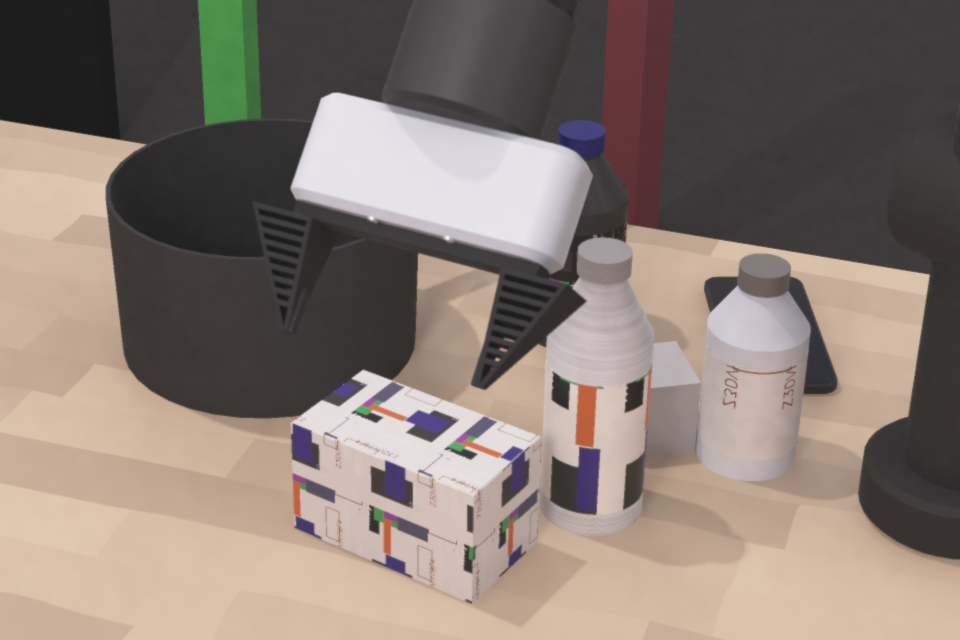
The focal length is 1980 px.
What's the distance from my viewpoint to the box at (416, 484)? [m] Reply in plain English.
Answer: The camera is 1.069 m from the box at (416, 484).
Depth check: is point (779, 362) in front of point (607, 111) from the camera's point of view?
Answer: yep
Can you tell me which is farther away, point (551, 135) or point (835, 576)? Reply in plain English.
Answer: Point (551, 135) is deeper.
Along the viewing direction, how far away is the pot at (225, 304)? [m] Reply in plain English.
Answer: Close to 1.198 m.
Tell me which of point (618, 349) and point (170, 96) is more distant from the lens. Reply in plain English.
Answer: Probably point (170, 96).
